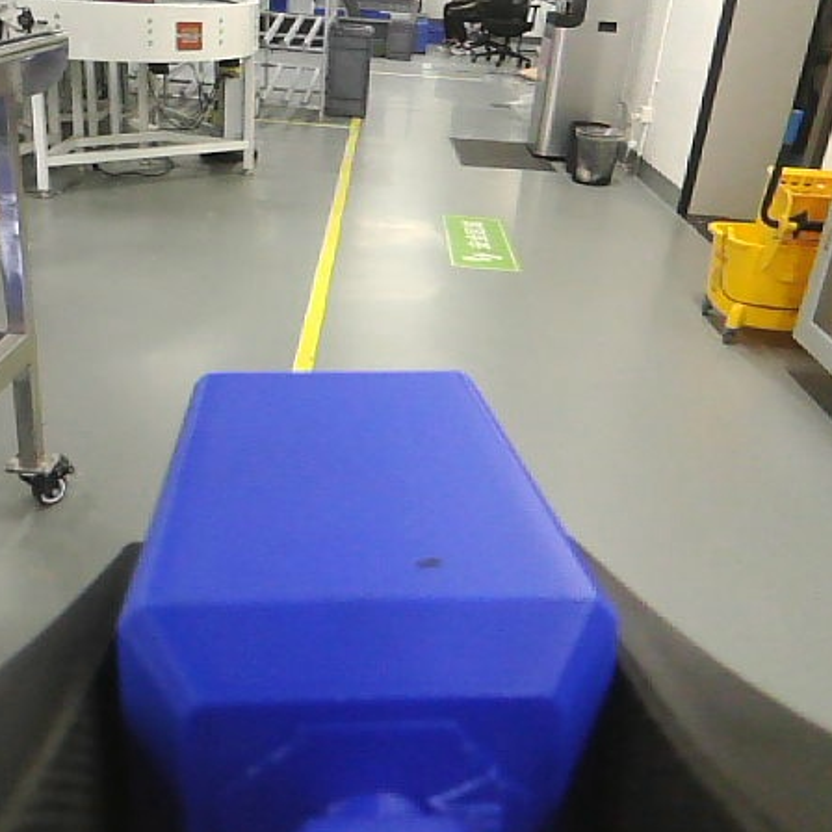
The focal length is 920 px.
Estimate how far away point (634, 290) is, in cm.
338.8
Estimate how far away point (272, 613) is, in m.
0.086
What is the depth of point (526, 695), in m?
0.080
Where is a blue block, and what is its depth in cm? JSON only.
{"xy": [364, 613], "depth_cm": 8.7}
